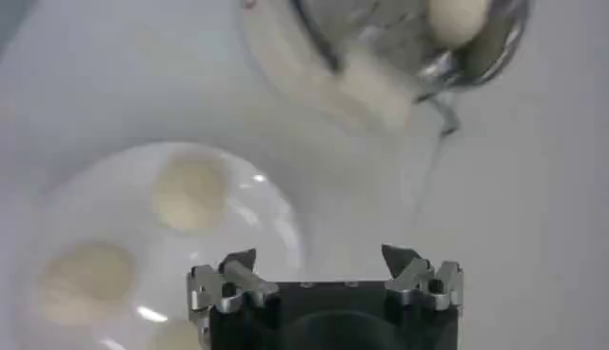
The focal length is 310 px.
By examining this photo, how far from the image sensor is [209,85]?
39.0 cm

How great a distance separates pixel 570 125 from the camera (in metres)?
0.433

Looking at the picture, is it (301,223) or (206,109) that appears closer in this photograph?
(206,109)

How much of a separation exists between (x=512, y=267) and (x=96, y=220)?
51.4 cm

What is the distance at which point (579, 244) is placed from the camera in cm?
38.0

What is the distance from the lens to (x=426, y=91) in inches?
12.04

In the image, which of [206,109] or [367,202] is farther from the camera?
[367,202]

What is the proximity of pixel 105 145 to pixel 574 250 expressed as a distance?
569 mm

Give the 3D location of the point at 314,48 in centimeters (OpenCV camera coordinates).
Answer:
(0.8, -12.6, 29.9)

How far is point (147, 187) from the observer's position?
0.348 metres

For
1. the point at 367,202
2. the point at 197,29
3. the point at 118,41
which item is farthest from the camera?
the point at 367,202

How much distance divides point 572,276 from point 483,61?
28.1cm

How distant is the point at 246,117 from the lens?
1.358 ft

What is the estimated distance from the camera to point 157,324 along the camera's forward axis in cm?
36.2

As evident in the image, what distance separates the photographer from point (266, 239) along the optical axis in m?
0.420

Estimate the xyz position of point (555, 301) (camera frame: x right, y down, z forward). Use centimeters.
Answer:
(30.3, 14.9, 37.3)

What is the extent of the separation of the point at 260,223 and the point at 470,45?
1.129 feet

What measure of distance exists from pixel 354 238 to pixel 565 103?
37.2cm

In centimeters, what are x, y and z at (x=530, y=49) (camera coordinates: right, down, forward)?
(39.4, -22.8, 53.9)

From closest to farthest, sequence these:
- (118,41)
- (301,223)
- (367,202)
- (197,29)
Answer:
1. (118,41)
2. (197,29)
3. (301,223)
4. (367,202)

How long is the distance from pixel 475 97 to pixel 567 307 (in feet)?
1.262

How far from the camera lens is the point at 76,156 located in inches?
12.79
